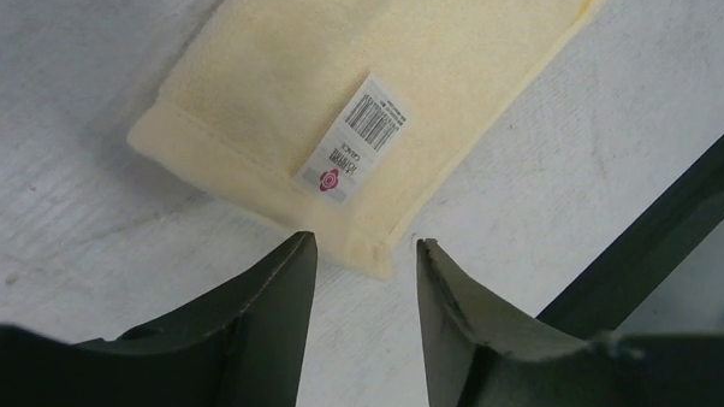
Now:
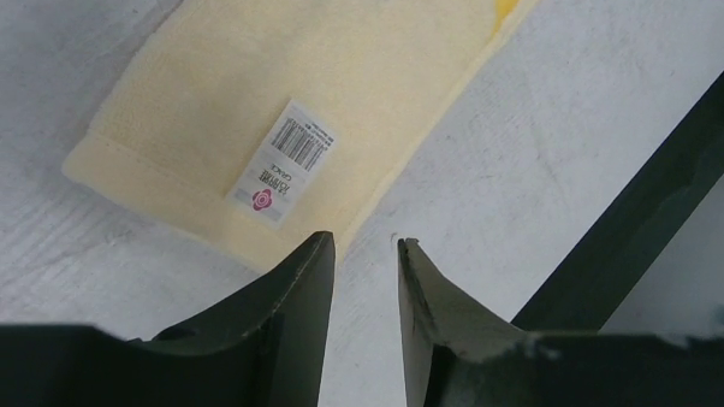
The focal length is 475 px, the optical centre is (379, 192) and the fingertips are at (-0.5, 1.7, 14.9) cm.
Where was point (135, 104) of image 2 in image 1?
[210, 72]
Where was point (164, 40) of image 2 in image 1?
[246, 0]
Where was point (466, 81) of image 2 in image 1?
[544, 63]
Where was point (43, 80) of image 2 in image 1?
[106, 39]
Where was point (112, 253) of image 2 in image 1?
[161, 230]
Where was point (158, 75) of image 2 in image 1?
[236, 40]
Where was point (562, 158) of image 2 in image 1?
[616, 154]
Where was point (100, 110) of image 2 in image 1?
[171, 76]
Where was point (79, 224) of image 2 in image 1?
[131, 198]
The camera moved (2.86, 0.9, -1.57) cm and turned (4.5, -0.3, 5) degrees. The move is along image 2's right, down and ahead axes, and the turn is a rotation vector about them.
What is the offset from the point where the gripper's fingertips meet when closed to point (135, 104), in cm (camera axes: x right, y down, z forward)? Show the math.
In image 1: (210, 72)
Lens distortion: small
With the camera's turn undone = (210, 72) rotated by (-4.5, 0.3, -5) degrees = (207, 126)
Disparity in x = 207 - 135 = 72 px
Pixels from centre = 207 - 379 = -172 px
Depth = (focal length * move right - pixels from centre * move ahead) / disparity = (475 * 2.86 - (-172) * (-1.57)) / 72 = (1358.5 - 270.04) / 72 = 1088.46 / 72 = 15.1 cm
Right of the camera = (x - centre x) * depth / focal length = (135 - 379) * 15.1 / 475 = -7.8 cm
Down from the camera = (y - centre y) * depth / focal length = (104 - 192) * 15.1 / 475 = -2.8 cm
From the fingertips = (right, down, depth) - fingertips = (-7.8, -2.8, 15.1) - (-0.5, 1.7, 14.9) = (-7.3, -4.5, 0.2) cm
Between the fingers? no
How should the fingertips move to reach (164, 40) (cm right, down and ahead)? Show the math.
In image 1: (246, 0)
Lens distortion: small
With the camera's turn undone = (246, 0) rotated by (-4.5, 0.3, -5) degrees = (238, 54)
Disparity in x = 238 - 164 = 74 px
Pixels from centre = 238 - 379 = -141 px
Depth = (focal length * move right - pixels from centre * move ahead) / disparity = (475 * 2.86 - (-141) * (-1.57)) / 74 = (1358.5 - 221.37) / 74 = 1137.13 / 74 = 15.4 cm
Right of the camera = (x - centre x) * depth / focal length = (164 - 379) * 15.4 / 475 = -7.0 cm
Down from the camera = (y - centre y) * depth / focal length = (40 - 192) * 15.4 / 475 = -4.9 cm
From the fingertips = (right, down, depth) - fingertips = (-7.0, -4.9, 15.4) - (-0.5, 1.7, 14.9) = (-6.5, -6.6, 0.5) cm
Between the fingers? no
